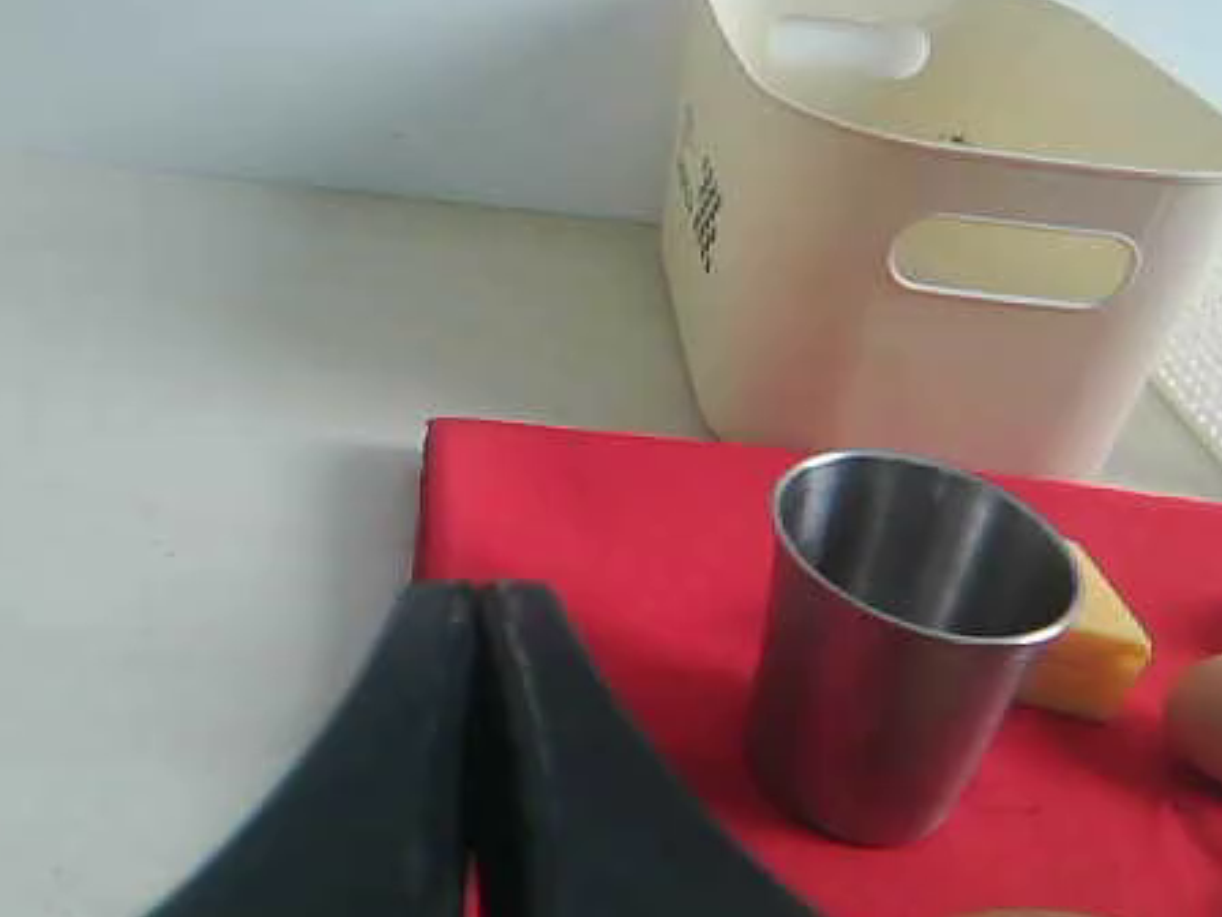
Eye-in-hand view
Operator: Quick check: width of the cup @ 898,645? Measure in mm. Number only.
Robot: 63
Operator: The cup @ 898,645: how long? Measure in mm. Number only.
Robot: 97
